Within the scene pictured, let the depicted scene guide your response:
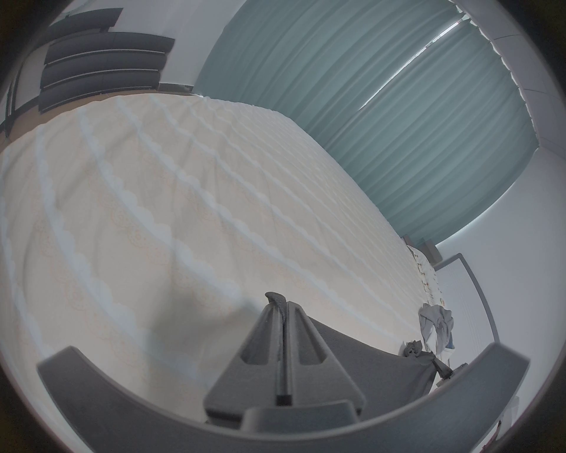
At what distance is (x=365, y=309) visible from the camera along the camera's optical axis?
0.831ft

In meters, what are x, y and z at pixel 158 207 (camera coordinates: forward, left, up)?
(0.134, 0.131, 0.020)

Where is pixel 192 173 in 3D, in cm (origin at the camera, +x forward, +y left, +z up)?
(18.7, 12.3, 7.3)

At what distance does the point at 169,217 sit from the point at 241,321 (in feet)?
0.412

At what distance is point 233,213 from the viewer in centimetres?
19.4

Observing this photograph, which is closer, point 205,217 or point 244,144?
point 205,217

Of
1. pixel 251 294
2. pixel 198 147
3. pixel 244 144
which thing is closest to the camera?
pixel 251 294

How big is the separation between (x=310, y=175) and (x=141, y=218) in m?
0.432

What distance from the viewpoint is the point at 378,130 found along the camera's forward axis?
104.1cm

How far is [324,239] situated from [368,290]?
0.158m

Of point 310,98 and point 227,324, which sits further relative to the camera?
point 310,98

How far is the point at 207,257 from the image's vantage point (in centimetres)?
14.2

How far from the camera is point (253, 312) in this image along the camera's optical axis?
137 mm

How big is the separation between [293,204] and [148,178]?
0.238 metres

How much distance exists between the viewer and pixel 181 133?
0.213m

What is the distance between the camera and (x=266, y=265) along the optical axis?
0.180m

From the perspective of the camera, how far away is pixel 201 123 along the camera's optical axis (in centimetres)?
26.4

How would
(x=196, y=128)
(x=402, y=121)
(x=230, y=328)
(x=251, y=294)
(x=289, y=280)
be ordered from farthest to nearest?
1. (x=402, y=121)
2. (x=196, y=128)
3. (x=289, y=280)
4. (x=251, y=294)
5. (x=230, y=328)

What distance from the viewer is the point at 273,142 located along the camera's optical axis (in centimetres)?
43.5

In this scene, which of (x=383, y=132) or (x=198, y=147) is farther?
(x=383, y=132)

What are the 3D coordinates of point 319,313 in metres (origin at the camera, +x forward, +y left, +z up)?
(0.186, -0.050, -0.117)

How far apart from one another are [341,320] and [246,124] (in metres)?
0.525

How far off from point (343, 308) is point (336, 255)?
0.342 feet
